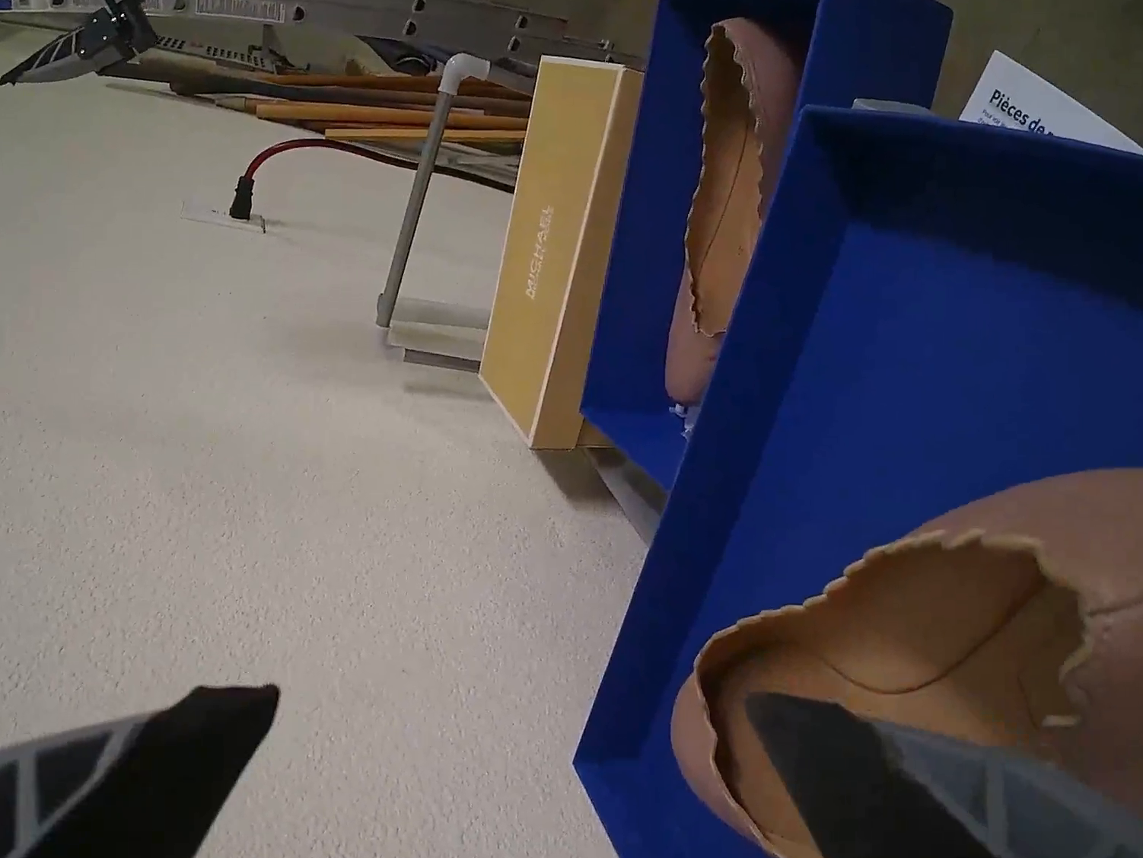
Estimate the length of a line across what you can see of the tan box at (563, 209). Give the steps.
True span: about 28.0 cm
Opposite edges: (525, 439), (588, 61)
Apparent span = sqrt((588 - 525)^2 + (439 - 61)^2) = 383 px
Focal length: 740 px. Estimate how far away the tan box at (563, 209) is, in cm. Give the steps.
Depth = focal length * true span / apparent span = 740 * 28.0 / 383 = 54.1 cm
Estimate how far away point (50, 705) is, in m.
0.347
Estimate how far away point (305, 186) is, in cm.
126.1
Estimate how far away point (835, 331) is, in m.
0.258
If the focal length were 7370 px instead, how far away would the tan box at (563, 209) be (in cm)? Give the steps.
Depth = focal length * true span / apparent span = 7370 * 28.0 / 383 = 538.8 cm
